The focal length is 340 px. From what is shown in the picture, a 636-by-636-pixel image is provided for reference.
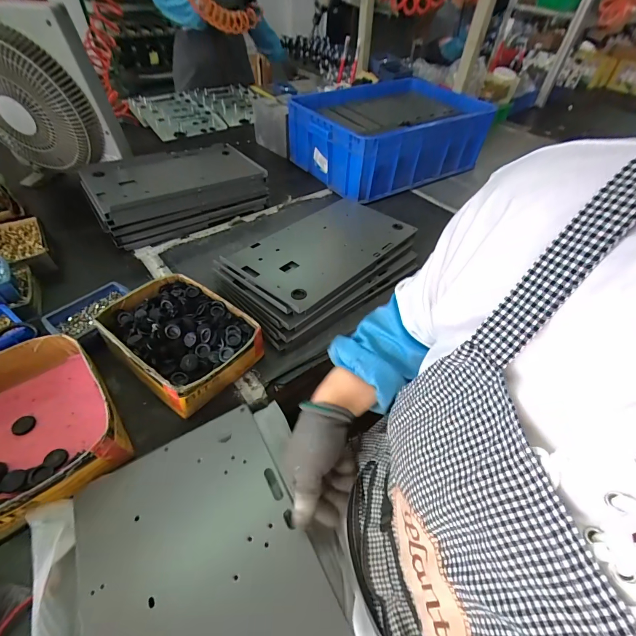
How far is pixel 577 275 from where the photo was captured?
171 mm

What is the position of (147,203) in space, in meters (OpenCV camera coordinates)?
(-0.425, -0.285, 0.848)

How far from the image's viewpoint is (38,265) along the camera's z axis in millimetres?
770

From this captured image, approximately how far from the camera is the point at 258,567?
36.6cm

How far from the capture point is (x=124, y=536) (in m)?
0.395

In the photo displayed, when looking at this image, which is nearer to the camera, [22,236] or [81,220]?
[22,236]

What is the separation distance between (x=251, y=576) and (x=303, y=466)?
12.3 cm

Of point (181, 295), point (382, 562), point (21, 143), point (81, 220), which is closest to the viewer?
point (382, 562)

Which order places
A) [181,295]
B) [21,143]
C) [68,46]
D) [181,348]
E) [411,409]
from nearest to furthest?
[411,409], [181,348], [181,295], [68,46], [21,143]

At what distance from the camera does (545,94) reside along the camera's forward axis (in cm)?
193.2

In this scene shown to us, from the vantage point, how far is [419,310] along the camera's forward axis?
0.397 m

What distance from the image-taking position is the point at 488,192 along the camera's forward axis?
0.785 ft

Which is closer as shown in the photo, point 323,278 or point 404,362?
point 404,362

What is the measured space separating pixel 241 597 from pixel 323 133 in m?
1.189

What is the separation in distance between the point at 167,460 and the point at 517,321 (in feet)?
1.448

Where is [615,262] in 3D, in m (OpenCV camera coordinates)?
(0.141, -0.026, 0.161)

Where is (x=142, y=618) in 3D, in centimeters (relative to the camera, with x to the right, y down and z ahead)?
(-17.8, 30.6, 34.6)

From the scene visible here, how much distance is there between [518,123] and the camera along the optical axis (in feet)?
6.126

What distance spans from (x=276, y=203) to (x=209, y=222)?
22.2 centimetres

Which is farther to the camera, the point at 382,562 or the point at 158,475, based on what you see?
the point at 158,475

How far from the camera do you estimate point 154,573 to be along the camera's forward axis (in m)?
0.370

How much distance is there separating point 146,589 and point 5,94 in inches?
47.42

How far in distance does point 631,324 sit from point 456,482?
12.3cm
